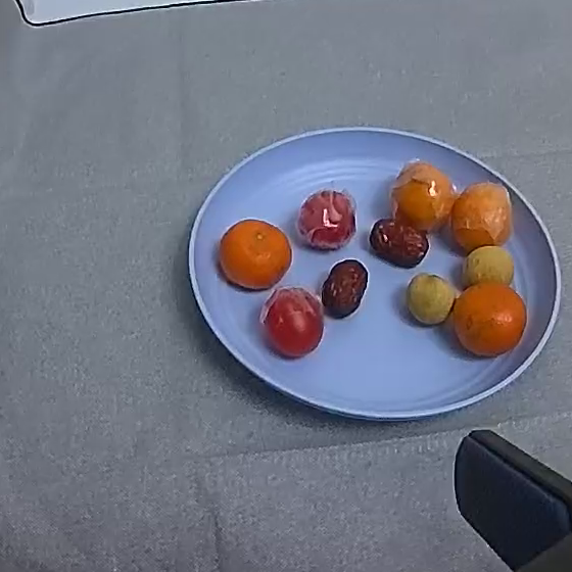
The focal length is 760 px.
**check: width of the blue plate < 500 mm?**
yes

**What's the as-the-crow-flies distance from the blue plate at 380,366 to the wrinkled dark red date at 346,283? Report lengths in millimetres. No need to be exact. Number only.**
46

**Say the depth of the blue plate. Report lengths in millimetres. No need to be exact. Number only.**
377

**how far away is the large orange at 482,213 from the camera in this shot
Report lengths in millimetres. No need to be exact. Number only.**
403

